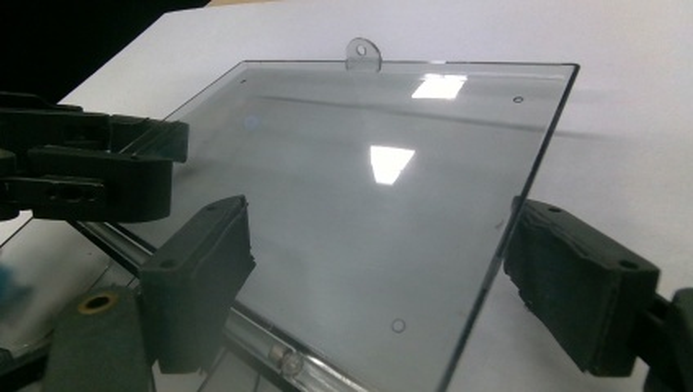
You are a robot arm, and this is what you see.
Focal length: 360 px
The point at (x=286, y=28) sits 29 centimeters from the camera.
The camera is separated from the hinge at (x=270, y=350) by 7 centimeters.
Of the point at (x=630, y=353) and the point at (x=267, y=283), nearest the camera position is the point at (x=630, y=353).
